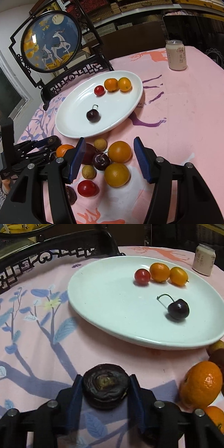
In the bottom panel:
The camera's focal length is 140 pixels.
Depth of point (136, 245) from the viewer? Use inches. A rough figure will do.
36 in
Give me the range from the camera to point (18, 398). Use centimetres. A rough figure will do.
11 cm
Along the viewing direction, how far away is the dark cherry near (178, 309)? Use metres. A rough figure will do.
0.16 m
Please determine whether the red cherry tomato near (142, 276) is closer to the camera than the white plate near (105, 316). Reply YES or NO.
NO
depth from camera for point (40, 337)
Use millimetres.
166 mm
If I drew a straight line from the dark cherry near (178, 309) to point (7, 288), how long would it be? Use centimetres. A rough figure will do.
37 cm
